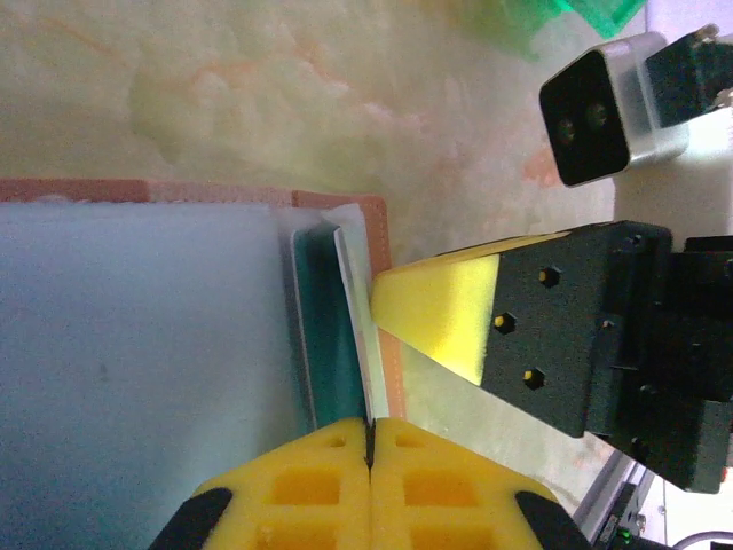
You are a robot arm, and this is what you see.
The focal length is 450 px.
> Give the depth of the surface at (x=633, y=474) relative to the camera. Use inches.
about 19.3 inches
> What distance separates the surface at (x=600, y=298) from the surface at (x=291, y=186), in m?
about 0.093 meters
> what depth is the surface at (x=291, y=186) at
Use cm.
about 13.4 centimeters
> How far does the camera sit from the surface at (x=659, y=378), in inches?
about 4.9 inches
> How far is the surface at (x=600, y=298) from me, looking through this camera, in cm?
about 12.3 centimeters
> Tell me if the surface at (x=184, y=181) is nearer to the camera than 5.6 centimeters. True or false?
false
